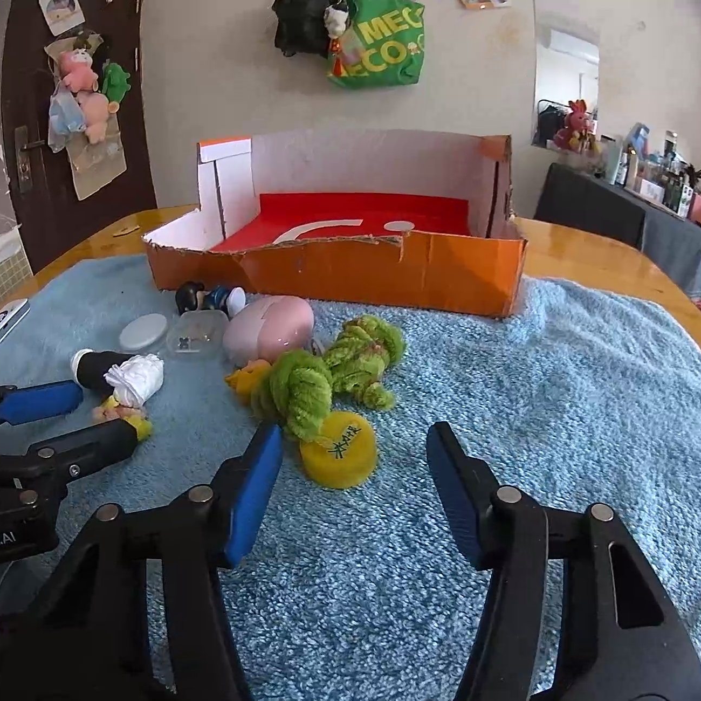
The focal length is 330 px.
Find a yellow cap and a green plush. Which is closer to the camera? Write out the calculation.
Yellow cap: at (344, 456), depth: about 11.6 cm
Green plush: at (368, 344), depth: about 14.6 cm
Depths: 11.6 < 14.6
Closer: yellow cap
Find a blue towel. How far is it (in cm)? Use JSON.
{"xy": [586, 398], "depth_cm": 14.2}
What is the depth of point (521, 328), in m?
0.190
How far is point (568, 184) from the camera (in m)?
0.885
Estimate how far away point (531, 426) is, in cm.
13.3
